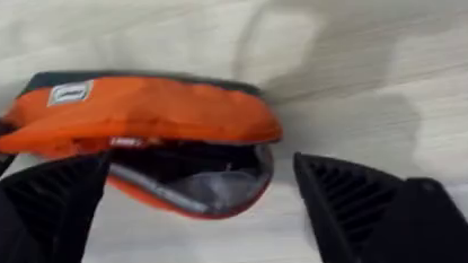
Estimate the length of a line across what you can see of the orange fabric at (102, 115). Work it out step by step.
True size ≈ 19.8 cm
Edges: (12, 122), (265, 104)
Size in the image = √((265 − 12)² + (122 − 104)²) = 254 px
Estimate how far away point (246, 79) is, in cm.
34.8
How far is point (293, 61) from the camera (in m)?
0.338
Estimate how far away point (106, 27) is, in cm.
36.6
